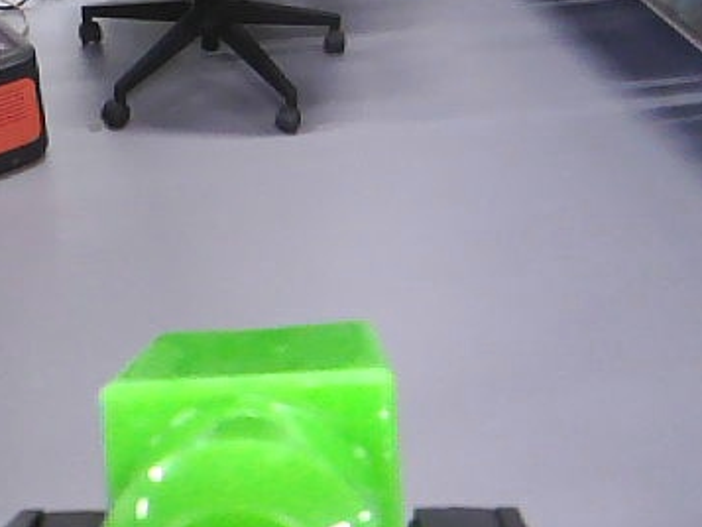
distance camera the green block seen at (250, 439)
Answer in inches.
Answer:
3.6 inches
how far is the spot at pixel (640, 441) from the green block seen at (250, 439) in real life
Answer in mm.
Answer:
1557 millimetres
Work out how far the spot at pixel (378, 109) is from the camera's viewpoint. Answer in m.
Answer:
2.226 metres
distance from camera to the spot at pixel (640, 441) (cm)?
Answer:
156.0 centimetres
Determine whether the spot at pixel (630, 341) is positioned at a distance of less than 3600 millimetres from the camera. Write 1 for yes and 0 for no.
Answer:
1
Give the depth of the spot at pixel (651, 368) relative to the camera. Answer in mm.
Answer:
1684 millimetres
